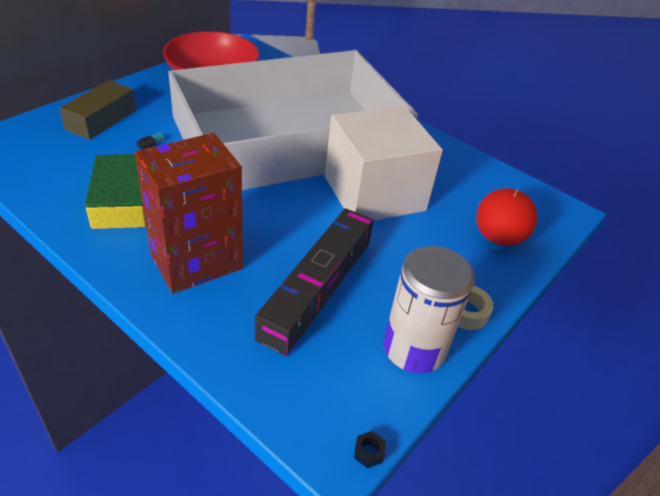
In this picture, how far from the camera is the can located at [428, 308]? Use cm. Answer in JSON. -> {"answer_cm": 52.5}
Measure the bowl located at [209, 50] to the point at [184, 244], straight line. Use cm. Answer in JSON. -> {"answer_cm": 54.1}
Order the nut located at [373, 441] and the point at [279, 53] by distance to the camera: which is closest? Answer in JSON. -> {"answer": "nut located at [373, 441]"}
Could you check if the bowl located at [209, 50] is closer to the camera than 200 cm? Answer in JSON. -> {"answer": true}
